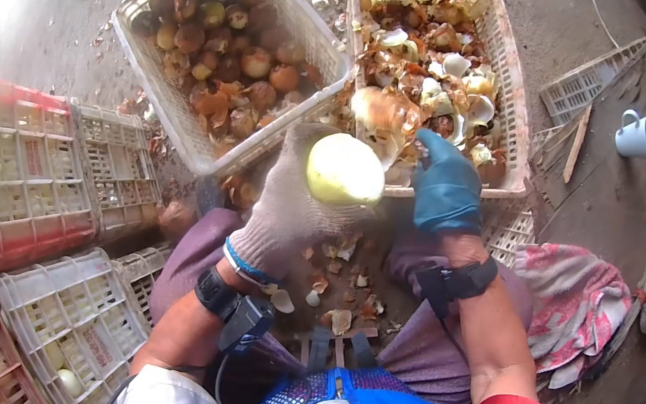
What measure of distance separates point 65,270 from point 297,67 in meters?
0.683

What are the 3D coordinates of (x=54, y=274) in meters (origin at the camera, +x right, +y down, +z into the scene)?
(-0.424, 0.110, 0.334)

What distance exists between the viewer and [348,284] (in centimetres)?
77.8

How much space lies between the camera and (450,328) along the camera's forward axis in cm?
34.8

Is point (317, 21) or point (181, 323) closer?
point (181, 323)

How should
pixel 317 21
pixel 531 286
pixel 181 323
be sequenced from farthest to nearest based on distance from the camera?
pixel 317 21 > pixel 531 286 > pixel 181 323

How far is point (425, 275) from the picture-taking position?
33.6 centimetres

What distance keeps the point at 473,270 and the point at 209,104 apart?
0.633 m

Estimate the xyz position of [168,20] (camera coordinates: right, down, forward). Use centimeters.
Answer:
(-35.3, -43.5, 55.9)

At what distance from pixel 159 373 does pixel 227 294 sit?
11.0cm

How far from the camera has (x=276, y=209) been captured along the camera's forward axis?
0.271 metres

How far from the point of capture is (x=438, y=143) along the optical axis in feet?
1.127

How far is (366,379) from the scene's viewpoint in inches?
11.59

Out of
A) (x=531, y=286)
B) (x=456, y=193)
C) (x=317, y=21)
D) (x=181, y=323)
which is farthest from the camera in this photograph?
(x=317, y=21)

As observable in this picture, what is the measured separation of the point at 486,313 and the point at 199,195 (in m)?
0.687

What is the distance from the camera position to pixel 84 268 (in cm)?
41.4

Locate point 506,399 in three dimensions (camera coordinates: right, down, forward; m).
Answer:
(0.169, 0.172, 0.193)

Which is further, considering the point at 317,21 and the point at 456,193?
the point at 317,21

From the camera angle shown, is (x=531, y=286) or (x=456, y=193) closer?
(x=456, y=193)

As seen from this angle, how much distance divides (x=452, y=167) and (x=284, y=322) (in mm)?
661

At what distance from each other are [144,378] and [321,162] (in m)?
0.265

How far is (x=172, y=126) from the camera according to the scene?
1.656 ft

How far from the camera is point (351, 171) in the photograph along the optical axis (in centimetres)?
26.8
